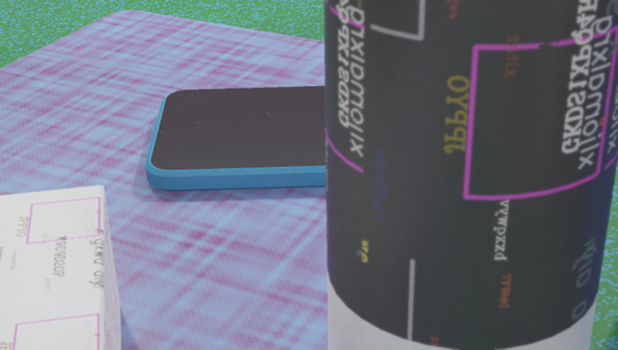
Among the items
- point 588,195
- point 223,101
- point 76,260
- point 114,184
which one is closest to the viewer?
point 588,195

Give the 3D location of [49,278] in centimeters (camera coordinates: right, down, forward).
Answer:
(-5.8, 2.3, 21.8)

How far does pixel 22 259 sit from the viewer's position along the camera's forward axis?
22.5 centimetres

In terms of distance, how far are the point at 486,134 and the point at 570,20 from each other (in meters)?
0.02

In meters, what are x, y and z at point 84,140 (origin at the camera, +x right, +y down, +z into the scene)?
(-0.085, -0.013, 0.369)

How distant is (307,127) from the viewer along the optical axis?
35.6 centimetres

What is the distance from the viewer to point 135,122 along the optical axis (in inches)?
15.04

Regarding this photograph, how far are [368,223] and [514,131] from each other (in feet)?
0.12

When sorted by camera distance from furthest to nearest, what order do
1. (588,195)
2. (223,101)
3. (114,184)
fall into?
(223,101), (114,184), (588,195)

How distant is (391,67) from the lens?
17.1cm

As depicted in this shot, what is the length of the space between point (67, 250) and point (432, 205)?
0.309ft

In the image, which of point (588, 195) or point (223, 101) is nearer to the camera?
point (588, 195)

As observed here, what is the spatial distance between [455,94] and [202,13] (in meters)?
0.35

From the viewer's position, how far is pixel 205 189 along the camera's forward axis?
13.06 inches

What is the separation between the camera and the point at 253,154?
33.8 cm

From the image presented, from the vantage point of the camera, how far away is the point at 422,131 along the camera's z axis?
0.568 feet

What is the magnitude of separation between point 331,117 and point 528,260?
47 mm

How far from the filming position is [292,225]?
31.2 centimetres

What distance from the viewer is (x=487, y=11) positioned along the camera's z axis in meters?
0.16

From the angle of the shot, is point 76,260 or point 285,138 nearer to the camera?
point 76,260

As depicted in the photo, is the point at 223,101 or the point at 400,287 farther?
the point at 223,101

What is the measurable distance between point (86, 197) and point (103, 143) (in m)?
0.12

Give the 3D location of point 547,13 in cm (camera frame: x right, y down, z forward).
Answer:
(3.9, -2.7, 16.0)
